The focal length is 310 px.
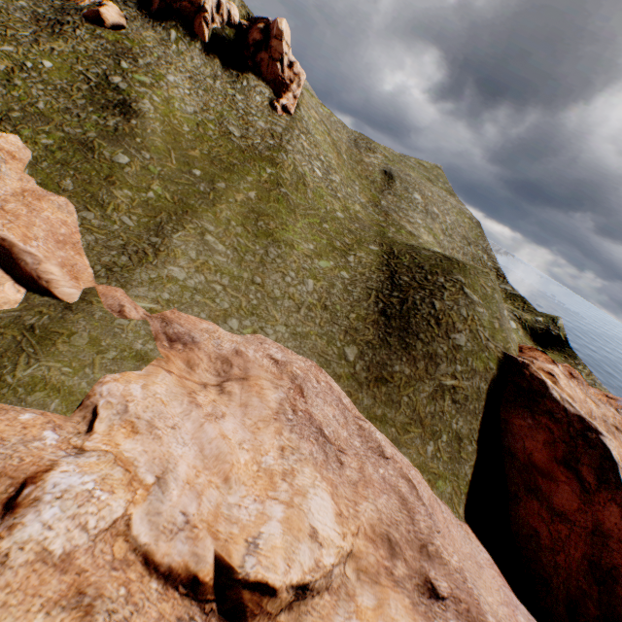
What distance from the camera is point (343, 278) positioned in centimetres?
3192

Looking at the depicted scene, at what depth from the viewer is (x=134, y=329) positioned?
19578mm

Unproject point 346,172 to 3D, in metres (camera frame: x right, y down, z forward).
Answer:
(5.91, -23.07, 51.81)

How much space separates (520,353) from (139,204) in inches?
1578

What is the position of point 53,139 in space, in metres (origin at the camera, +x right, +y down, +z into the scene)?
(-22.21, -14.82, 26.88)

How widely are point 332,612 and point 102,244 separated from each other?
26.1 meters

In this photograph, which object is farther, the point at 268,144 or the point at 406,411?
the point at 268,144

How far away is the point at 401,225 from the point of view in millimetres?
46312

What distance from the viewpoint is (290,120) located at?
1783 inches

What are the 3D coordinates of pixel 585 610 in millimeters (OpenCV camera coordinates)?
(18360, 20049, 20797)

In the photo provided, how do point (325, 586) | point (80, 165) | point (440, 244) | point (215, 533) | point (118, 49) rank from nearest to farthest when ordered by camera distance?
1. point (215, 533)
2. point (325, 586)
3. point (80, 165)
4. point (118, 49)
5. point (440, 244)

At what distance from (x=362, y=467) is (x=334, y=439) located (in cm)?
237

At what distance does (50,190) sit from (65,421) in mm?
18724

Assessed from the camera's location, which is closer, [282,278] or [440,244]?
[282,278]

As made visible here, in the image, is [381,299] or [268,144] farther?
[268,144]

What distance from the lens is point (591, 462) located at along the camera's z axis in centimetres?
2375

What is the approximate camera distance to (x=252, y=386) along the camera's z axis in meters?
20.2

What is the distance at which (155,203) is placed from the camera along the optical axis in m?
27.1

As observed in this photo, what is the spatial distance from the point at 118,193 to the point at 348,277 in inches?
864

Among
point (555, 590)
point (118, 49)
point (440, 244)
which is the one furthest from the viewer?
point (440, 244)

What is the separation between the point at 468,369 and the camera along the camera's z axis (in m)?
28.5

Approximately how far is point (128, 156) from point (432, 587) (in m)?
39.0

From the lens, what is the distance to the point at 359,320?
29141mm
